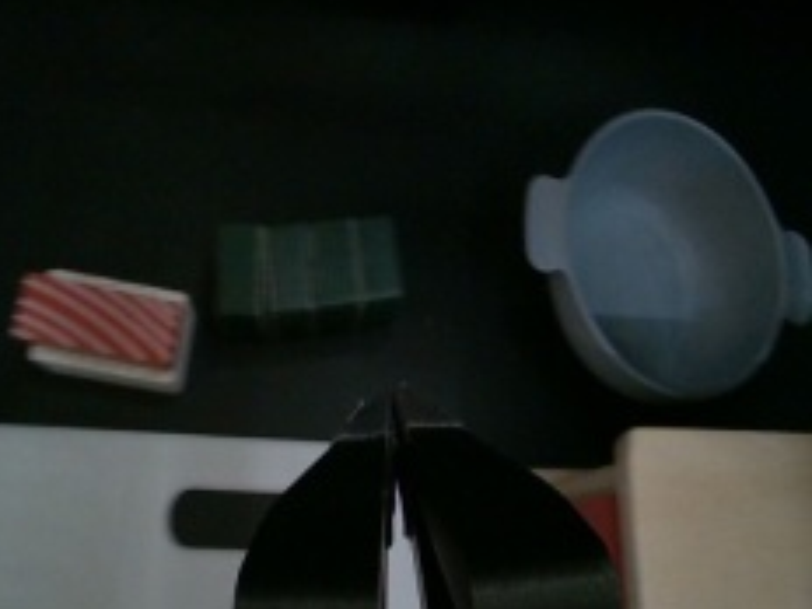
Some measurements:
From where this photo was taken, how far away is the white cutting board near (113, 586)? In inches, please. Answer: About 10.9 inches
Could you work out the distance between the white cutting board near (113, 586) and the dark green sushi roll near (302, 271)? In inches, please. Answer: About 6.1 inches
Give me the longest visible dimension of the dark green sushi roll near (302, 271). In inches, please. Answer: About 3.8 inches
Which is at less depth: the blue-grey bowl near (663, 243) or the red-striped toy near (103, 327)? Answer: The red-striped toy
